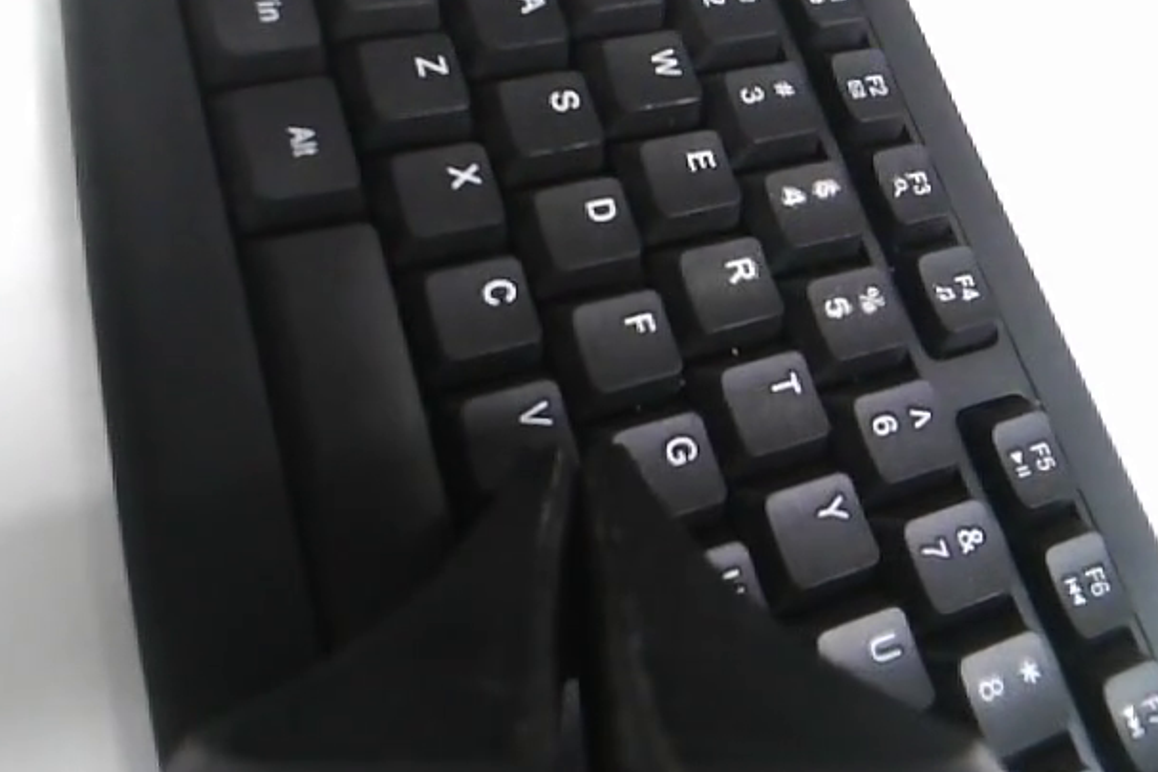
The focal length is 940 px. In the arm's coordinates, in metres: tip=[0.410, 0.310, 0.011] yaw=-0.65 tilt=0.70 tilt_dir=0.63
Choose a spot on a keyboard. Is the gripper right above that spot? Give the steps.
Keyboard: pixel (472, 174)
Spot straight below the gripper: (563, 566)
Gap right in the picture ≈ -0.014 m
Gap up in the picture ≈ 0.056 m
Picture right, in the arm's axes = (cos(yaw), sin(yaw)) = (cos(-0.65), sin(-0.65)) = (0.796, -0.605)
Picture up, in the arm's axes = (-sin(yaw), cos(yaw)) = (0.605, 0.796)
Move = gap right × picture right + gap up × picture up = -0.014 × (0.796, -0.605) + 0.056 × (0.605, 0.796) = (0.023, 0.053) m
Target = tip + move = (0.410, 0.310) + (0.023, 0.053) = (0.433, 0.363) m
Distance to move = √(0.023² + 0.053²) = 0.058 m
Lined up (within 0.02 m)? 0.058 ≥ 0.02, so no
